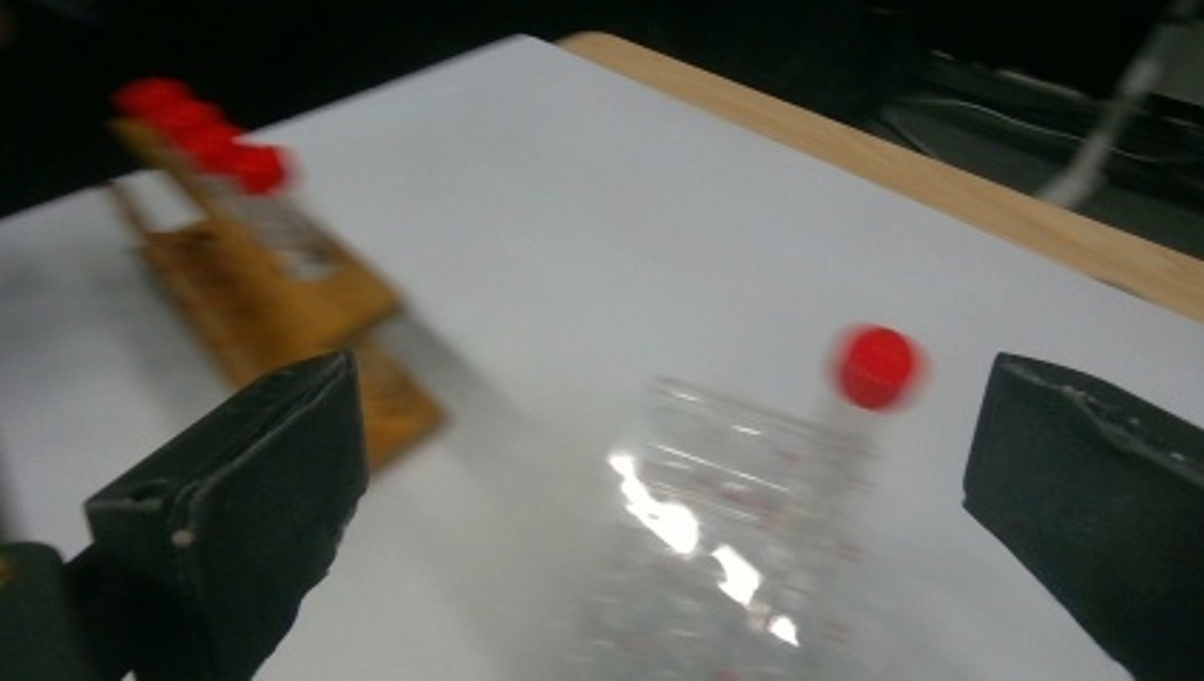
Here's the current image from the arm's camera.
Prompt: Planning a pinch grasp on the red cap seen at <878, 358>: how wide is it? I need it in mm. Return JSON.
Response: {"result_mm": 19}

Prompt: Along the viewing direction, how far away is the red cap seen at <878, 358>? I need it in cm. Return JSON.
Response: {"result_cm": 15.5}

